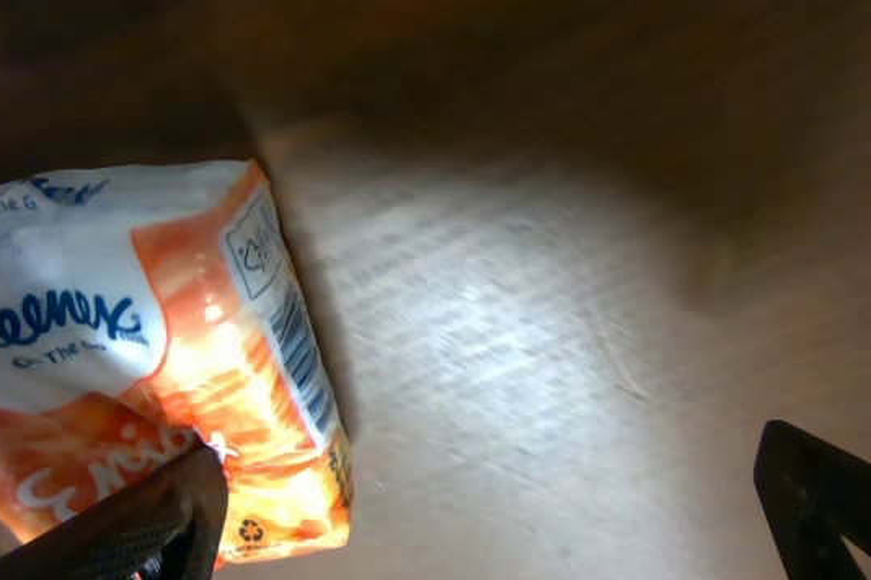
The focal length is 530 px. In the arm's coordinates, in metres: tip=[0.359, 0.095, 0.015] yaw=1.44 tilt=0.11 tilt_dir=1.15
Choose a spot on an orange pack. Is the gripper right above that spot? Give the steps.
Orange pack: at (137, 342)
Going straight down, the gripper lands at: (462, 392)
Offset right in the picture ≈ -0.049 m
Offset up in the picture ≈ 0.033 m
Picture right, in the arm's axes = (cos(yaw), sin(yaw)) = (cos(1.44), sin(1.44)) = (0.130, 0.991)
Picture up, in the arm's axes = (-sin(yaw), cos(yaw)) = (-0.991, 0.130)
Move = offset right · picture right + offset up · picture up = -0.049 · (0.130, 0.991) + 0.033 · (-0.991, 0.130) = (-0.039, -0.044) m
Target = tip + move = (0.359, 0.095) + (-0.039, -0.044) = (0.320, 0.051) m
Length of the move = √((-0.039)² + (-0.044)²) = 0.059 m
Lined up (within 0.02 m)? 0.059 ≥ 0.02, so no
